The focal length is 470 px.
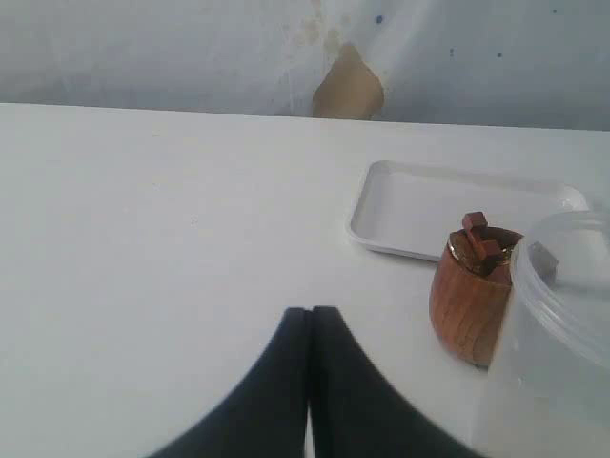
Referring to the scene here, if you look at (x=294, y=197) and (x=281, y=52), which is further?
(x=281, y=52)

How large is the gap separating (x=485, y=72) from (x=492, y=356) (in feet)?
1.724

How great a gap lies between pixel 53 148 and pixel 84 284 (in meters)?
0.302

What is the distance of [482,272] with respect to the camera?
1.009 ft

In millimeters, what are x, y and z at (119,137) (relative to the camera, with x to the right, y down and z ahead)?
(-257, -98, 660)

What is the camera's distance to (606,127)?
74.9cm

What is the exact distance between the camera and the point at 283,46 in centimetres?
73.3

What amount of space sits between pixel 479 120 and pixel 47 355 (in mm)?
678

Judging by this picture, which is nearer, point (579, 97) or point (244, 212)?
point (244, 212)

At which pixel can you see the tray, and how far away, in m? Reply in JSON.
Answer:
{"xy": [438, 209], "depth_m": 0.499}

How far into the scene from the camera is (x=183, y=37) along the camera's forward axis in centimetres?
73.8

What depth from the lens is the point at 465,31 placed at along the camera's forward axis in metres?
0.687

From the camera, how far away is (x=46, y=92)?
810 millimetres

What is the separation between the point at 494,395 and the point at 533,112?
0.573 m

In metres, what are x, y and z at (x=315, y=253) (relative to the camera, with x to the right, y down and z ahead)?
(0.011, 0.043, 0.441)

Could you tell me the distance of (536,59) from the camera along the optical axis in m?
0.699

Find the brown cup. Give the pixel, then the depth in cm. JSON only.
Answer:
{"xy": [470, 290], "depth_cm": 30.3}

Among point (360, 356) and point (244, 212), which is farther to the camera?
point (244, 212)

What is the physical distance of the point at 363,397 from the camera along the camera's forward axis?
7.6cm
